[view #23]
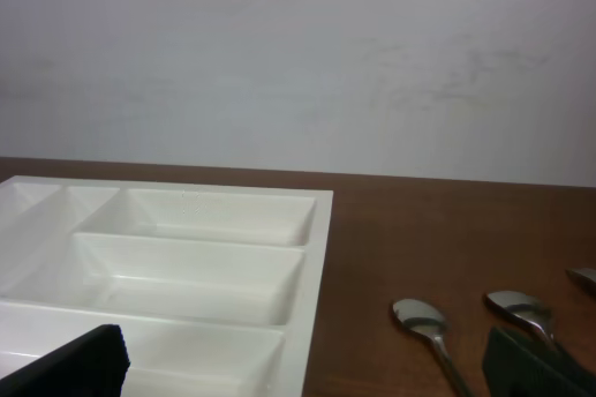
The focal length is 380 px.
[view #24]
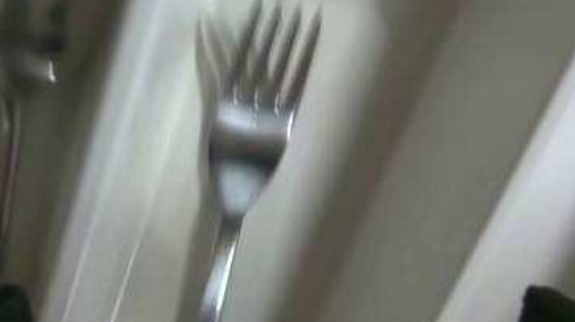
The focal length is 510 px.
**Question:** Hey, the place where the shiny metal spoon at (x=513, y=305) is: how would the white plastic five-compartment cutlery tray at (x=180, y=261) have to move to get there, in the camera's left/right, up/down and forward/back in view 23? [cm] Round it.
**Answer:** Right 32 centimeters, then down 4 centimeters, then back 3 centimeters.

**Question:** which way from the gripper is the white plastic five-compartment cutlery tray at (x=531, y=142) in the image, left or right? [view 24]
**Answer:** Right.

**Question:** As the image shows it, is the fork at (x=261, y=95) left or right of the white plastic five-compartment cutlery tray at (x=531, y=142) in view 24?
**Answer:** Left.

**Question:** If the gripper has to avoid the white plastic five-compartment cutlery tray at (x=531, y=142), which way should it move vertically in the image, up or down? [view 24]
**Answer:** Down.

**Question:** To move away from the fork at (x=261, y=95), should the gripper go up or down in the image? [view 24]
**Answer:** Down.

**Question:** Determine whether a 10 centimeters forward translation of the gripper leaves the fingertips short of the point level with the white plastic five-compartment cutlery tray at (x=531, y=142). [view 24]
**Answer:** No.

